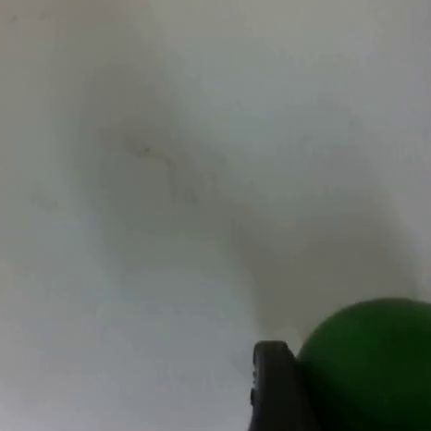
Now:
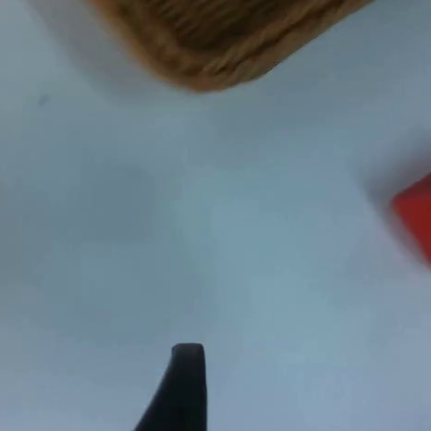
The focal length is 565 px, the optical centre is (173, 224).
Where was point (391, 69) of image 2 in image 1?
out of view
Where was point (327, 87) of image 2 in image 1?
out of view
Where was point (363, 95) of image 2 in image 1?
out of view
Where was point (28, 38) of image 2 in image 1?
out of view
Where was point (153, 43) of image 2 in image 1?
out of view
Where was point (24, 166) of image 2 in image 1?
out of view
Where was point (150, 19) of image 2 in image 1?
out of view
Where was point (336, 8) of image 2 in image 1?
out of view
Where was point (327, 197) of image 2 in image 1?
out of view
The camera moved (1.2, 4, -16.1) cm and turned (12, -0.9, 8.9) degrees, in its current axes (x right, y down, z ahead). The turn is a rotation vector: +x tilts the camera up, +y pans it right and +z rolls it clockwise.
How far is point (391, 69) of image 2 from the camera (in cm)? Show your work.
In image 1: out of view, so can't triangulate
Estimated depth ≈ 30.9 cm
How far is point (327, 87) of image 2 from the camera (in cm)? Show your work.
In image 1: out of view, so can't triangulate
Estimated depth ≈ 30.5 cm
